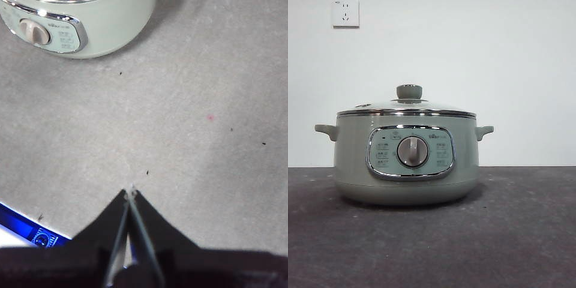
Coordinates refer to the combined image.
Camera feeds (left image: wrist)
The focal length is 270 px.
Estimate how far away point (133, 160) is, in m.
0.41
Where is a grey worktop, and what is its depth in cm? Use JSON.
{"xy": [223, 90], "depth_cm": 44.3}
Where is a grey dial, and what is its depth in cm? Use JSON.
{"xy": [34, 31], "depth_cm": 34.3}
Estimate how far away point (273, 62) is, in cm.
45.8
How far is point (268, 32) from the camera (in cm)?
47.2
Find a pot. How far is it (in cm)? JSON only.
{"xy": [76, 27], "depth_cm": 34.0}
